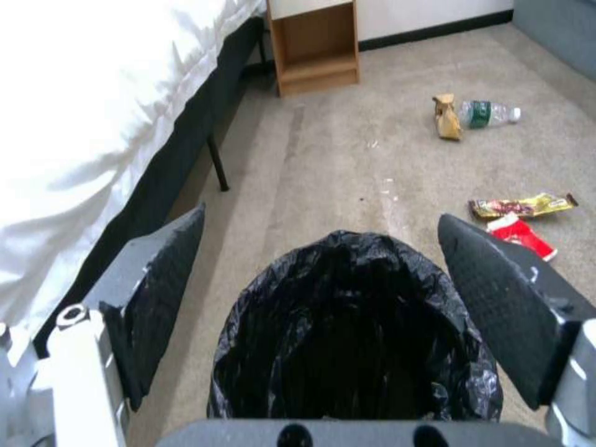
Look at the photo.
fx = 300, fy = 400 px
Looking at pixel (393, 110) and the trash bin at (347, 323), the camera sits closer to the trash bin at (347, 323).
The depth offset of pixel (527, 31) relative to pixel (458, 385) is 45.8 in.
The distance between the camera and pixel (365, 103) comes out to 51.8 in.
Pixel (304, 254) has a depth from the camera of 15.4 in.
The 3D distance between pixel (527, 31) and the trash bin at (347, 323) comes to 65.8 in.
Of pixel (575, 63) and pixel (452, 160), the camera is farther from pixel (575, 63).
